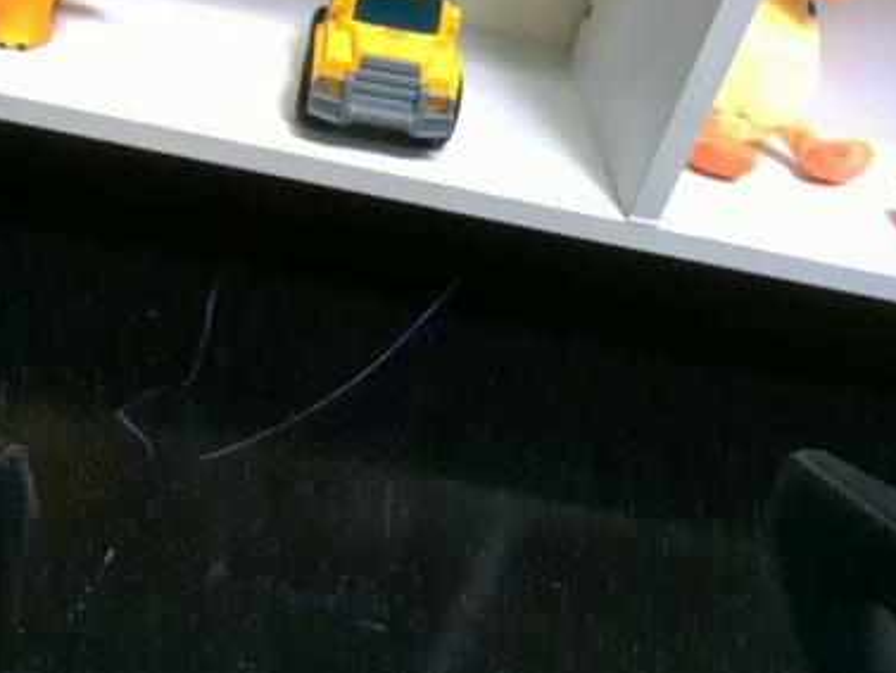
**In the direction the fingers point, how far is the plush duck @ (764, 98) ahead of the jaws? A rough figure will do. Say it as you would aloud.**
Twenty-nine centimetres.

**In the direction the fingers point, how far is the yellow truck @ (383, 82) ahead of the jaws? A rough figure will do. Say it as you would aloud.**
Twenty-two centimetres.

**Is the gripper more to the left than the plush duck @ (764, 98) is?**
Yep.

